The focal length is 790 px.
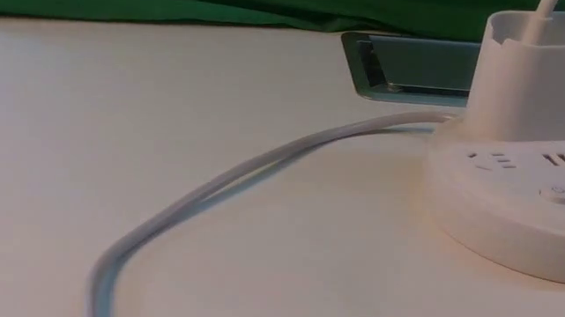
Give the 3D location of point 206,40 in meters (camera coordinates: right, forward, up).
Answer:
(-0.056, 0.596, 0.088)

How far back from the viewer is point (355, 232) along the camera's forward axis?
40.3cm

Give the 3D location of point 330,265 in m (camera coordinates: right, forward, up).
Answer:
(0.023, 0.377, -0.051)

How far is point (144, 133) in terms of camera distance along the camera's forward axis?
1.534 feet

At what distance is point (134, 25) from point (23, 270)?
0.972 ft

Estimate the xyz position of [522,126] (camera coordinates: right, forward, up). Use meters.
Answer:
(0.127, 0.429, 0.017)

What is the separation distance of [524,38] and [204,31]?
10.28 inches

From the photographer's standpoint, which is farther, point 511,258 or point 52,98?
point 52,98

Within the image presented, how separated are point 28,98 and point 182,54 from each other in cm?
12.1

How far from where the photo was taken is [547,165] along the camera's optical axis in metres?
0.413

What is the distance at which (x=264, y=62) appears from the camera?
57.5 cm

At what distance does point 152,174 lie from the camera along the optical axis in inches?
16.95

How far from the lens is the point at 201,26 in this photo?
61.8cm

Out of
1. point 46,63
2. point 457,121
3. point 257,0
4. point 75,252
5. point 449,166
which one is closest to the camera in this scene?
point 75,252

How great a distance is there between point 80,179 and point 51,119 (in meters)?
0.070

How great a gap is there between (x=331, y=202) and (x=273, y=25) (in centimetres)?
24.6

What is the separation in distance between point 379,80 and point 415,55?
2.24 inches

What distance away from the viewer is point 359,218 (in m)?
0.414

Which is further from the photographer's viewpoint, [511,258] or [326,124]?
[326,124]

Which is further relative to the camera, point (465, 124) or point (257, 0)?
point (257, 0)

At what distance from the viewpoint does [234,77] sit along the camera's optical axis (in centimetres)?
54.7

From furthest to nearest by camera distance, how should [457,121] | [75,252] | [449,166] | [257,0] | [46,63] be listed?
[257,0] → [46,63] → [457,121] → [449,166] → [75,252]

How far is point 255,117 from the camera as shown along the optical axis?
499mm
